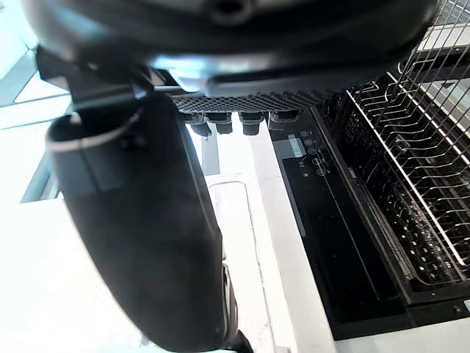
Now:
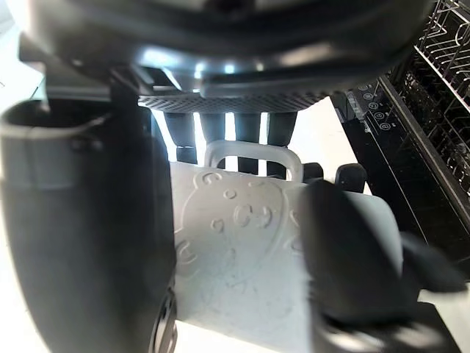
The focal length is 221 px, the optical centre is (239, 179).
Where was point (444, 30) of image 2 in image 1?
[377, 86]
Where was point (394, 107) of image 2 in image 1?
[330, 154]
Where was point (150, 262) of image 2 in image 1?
on the gripper
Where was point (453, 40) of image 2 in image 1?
[383, 95]
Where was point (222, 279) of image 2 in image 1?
out of view
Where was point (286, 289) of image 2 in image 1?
out of view
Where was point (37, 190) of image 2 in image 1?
moved
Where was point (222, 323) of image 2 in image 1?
out of view
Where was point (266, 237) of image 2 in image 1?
out of view
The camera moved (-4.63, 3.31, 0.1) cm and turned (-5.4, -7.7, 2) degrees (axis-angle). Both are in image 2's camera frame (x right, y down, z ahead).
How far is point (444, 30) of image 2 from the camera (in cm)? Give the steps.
In image 1: (377, 86)
Lens distortion: too large to triangulate
Estimated depth ≈ 43.5 cm
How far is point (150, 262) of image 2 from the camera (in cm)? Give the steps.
In image 1: it moves with the camera, so can't triangulate
Estimated depth ≈ 5.5 cm
